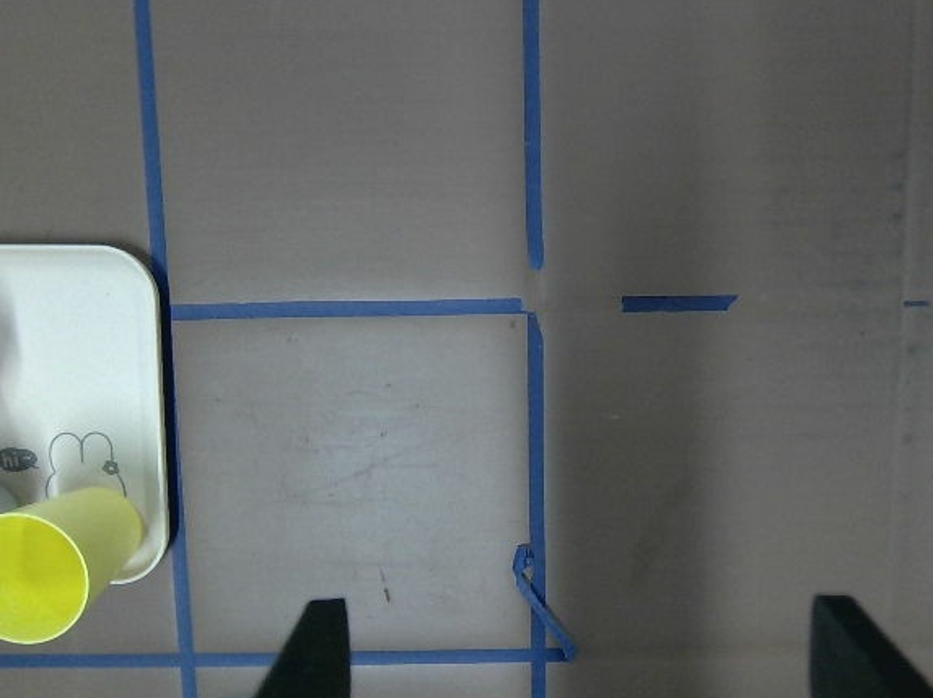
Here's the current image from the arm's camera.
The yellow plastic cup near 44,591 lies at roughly 45.9 centimetres from the camera.
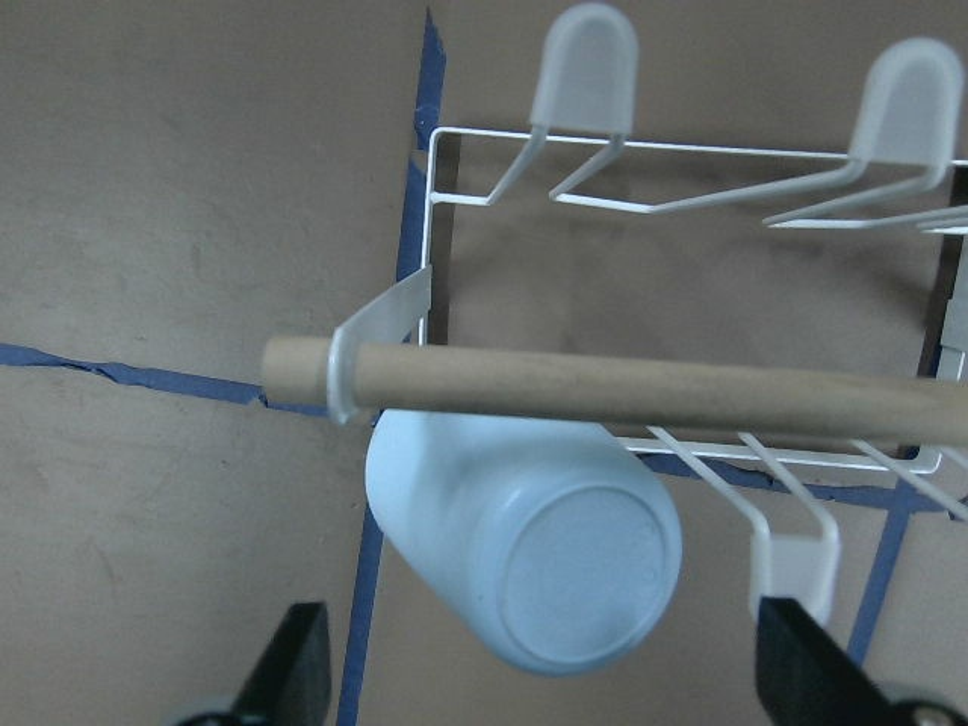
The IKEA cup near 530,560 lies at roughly 15.5 centimetres from the camera.
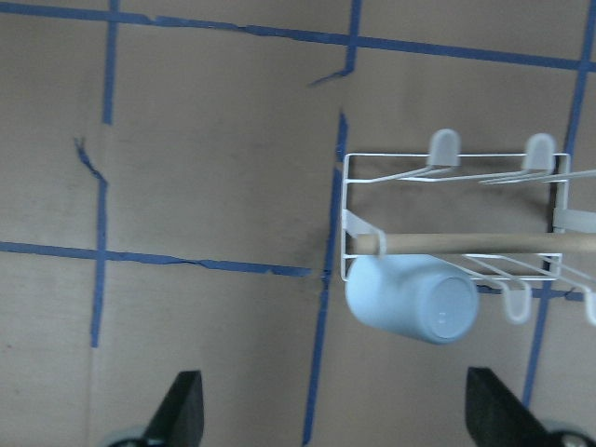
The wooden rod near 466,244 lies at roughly 27.7 centimetres from the camera.
